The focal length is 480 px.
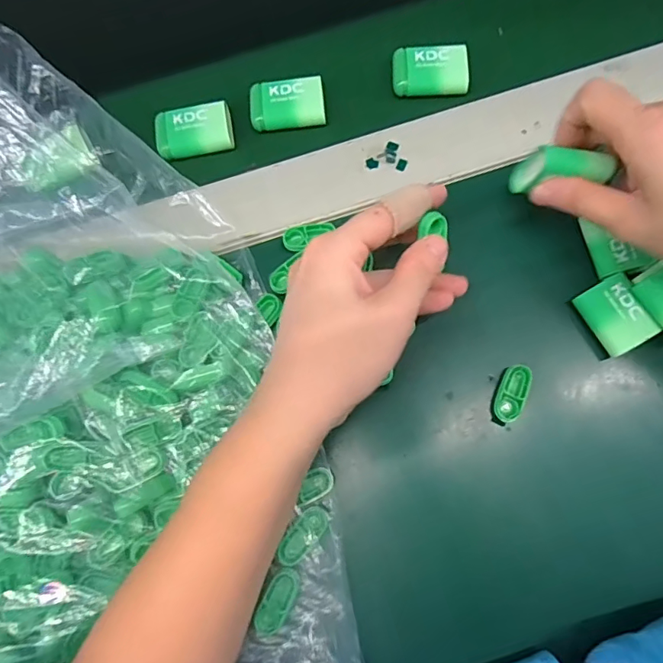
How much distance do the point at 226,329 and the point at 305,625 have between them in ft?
0.541

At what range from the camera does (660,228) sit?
21.6 centimetres

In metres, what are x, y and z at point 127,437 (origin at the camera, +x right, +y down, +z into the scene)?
(-0.108, 0.056, 0.261)

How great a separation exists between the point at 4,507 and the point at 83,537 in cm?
3.9

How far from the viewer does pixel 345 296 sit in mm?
207

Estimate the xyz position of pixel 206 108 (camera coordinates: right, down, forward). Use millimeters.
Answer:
(-84, -151, 331)

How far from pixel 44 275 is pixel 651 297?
35.4cm

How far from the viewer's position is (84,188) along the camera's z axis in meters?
0.266

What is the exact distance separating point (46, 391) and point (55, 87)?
0.175 metres

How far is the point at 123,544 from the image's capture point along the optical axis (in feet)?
0.868

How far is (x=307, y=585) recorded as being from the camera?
0.268 m

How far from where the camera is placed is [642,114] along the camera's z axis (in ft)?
0.679

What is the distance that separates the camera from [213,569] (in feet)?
0.641

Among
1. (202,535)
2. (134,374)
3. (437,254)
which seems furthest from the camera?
(134,374)

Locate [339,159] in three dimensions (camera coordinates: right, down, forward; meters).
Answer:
(0.006, -0.116, 0.323)

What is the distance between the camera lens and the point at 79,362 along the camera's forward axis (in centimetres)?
24.0

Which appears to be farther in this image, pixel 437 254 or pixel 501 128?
pixel 501 128

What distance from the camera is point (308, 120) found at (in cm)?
32.9

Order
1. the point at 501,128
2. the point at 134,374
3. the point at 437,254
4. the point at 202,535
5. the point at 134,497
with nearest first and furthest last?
1. the point at 202,535
2. the point at 437,254
3. the point at 134,497
4. the point at 134,374
5. the point at 501,128

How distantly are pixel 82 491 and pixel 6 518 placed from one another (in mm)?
33

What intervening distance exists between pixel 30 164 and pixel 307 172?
0.155 meters

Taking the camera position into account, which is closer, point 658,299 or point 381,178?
point 658,299

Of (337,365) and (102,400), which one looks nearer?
(337,365)
